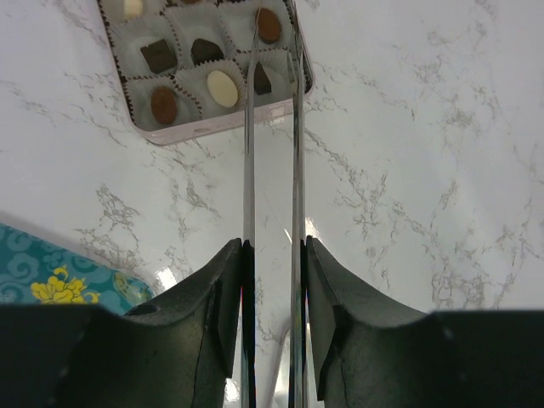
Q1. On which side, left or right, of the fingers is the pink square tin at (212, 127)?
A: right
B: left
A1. B: left

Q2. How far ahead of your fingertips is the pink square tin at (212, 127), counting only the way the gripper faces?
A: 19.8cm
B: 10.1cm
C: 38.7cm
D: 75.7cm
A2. A: 19.8cm

